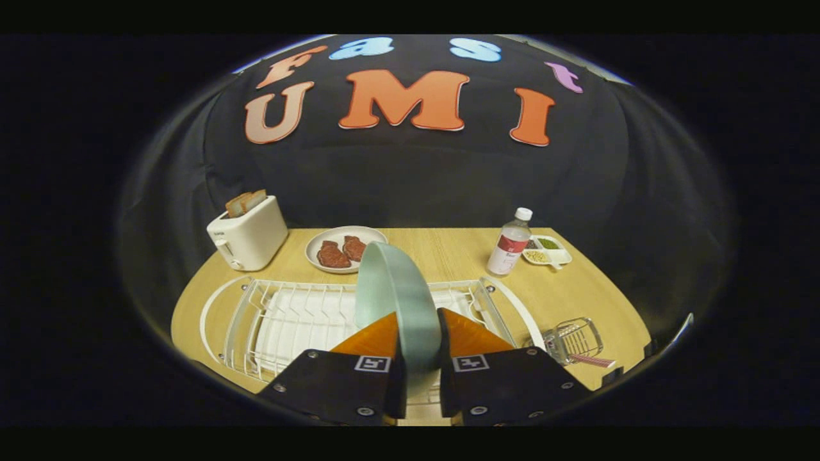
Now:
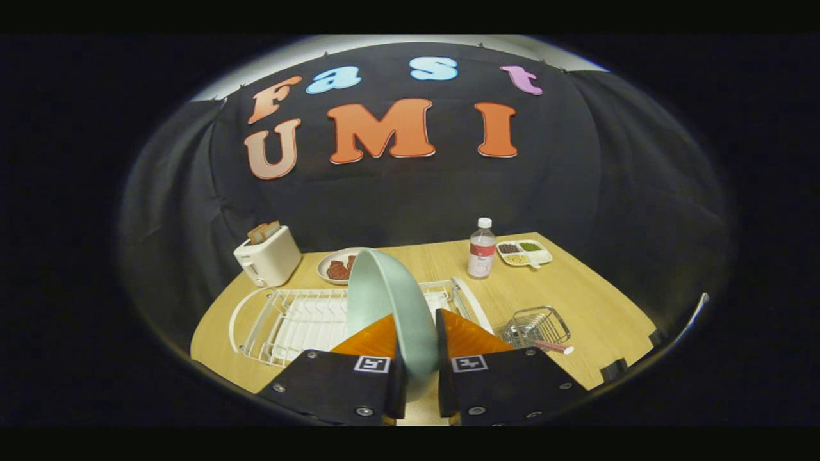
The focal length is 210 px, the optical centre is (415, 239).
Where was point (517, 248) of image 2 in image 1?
[536, 244]
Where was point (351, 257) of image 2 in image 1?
[347, 238]
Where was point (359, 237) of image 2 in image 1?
[359, 215]
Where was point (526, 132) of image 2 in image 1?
[561, 124]
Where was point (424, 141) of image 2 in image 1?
[453, 115]
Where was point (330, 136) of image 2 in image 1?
[345, 99]
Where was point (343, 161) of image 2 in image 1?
[353, 126]
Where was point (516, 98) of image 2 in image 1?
[556, 91]
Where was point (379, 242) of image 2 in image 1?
[381, 222]
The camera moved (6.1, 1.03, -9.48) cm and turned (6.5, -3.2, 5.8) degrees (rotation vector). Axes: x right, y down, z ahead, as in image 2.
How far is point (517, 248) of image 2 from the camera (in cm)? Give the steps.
In image 1: (536, 244)
Lens distortion: too large to triangulate
Estimated depth ≈ 59.9 cm
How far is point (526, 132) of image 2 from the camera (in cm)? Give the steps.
In image 1: (561, 124)
Lens distortion: too large to triangulate
Estimated depth ≈ 58.1 cm
